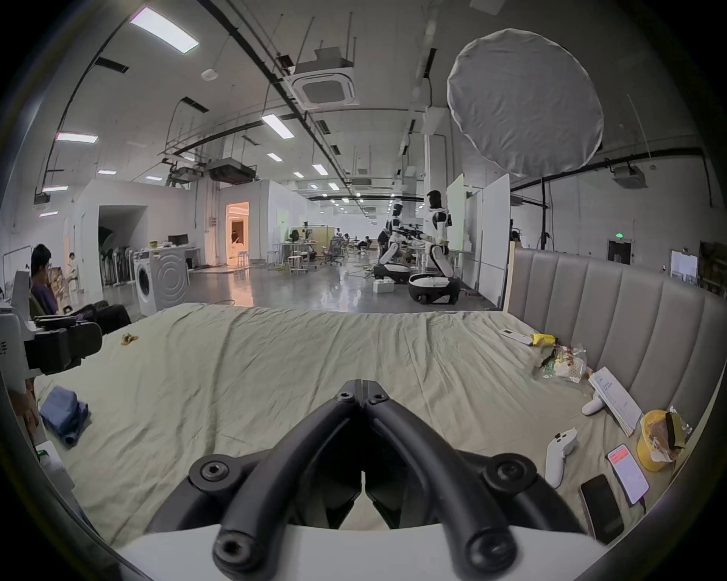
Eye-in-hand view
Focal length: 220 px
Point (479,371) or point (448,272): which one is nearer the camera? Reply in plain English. The nearer to the camera, of point (479,371) and point (448,272), is point (479,371).
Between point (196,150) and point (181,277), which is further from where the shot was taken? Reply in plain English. Of point (181,277) and point (196,150), the more distant from the viewpoint is point (196,150).
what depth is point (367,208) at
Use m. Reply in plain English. Point (367,208) is at a depth of 7.02 metres.
